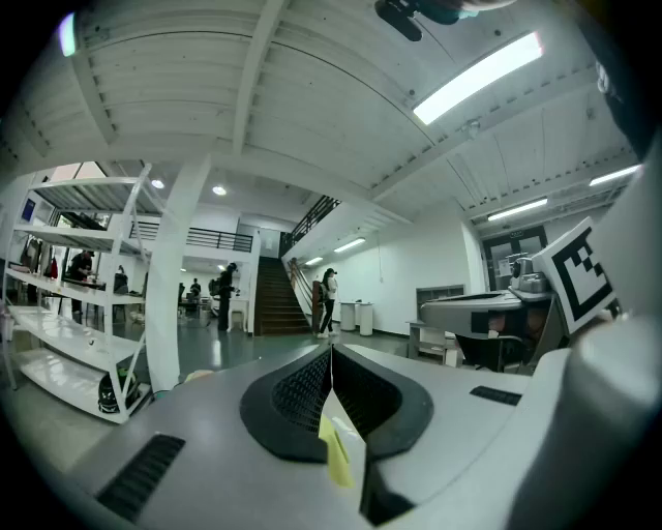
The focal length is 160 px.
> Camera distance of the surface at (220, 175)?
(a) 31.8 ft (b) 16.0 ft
b
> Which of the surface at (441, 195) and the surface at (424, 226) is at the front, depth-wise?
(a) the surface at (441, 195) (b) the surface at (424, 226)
a
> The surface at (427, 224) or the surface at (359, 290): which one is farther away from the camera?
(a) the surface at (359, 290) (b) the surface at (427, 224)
a
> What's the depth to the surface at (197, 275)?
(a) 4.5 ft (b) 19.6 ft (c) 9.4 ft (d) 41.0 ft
b
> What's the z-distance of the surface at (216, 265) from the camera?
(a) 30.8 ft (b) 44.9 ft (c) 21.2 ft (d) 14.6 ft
c
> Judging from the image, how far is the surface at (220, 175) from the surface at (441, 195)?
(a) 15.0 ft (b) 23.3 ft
b
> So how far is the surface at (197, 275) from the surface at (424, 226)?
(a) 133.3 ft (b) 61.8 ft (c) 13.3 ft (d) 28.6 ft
d
